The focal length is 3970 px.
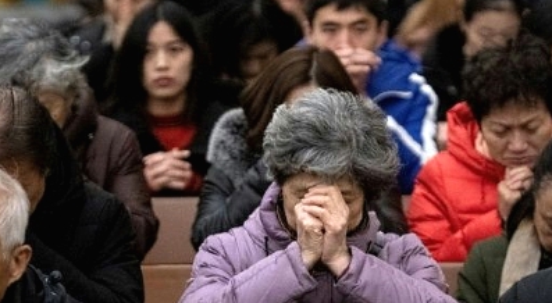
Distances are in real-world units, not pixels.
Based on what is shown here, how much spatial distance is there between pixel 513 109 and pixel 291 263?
2893mm

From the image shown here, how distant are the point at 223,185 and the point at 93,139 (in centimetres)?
58

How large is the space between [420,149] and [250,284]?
4.38m

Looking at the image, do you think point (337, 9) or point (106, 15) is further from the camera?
point (106, 15)

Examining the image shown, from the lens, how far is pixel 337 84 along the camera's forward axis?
1201 cm

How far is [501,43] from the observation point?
15343mm

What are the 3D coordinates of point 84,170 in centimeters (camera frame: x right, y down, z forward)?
(-62, 6, 1277)

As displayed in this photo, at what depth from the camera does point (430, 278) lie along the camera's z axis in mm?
10137

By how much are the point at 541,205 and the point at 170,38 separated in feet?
13.9

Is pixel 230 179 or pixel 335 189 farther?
pixel 230 179

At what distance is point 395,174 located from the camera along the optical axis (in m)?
10.2

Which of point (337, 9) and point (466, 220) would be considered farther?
point (337, 9)

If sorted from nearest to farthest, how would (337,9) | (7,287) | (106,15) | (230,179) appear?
(7,287) → (230,179) → (337,9) → (106,15)

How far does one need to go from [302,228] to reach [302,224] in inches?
0.5

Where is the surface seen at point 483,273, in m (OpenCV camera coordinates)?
(0.58, 0.34, 11.16)

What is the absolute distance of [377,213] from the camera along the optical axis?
11711 mm

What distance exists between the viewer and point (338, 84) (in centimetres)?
1203

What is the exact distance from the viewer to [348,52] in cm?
1428

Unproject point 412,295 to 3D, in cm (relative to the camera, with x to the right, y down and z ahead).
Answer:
(34, 36, 981)

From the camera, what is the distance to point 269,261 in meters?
9.80

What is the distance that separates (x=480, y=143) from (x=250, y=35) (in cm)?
334

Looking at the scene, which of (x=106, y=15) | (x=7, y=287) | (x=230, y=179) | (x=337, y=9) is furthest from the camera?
(x=106, y=15)

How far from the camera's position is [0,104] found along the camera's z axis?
10059mm
